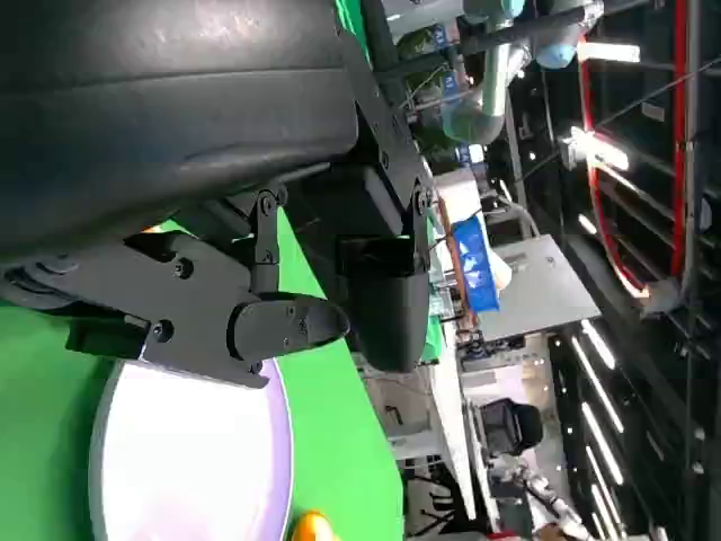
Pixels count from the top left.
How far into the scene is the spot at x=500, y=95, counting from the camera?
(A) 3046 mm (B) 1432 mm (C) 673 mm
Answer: B
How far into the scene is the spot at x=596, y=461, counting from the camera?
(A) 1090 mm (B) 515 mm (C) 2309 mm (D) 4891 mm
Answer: D
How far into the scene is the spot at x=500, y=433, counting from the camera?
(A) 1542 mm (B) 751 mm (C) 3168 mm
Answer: C
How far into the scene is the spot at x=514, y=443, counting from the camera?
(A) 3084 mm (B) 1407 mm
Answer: A
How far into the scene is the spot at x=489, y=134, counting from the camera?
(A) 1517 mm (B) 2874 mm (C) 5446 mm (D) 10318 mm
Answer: A
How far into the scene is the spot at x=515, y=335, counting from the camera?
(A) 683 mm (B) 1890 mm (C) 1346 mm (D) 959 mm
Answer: C
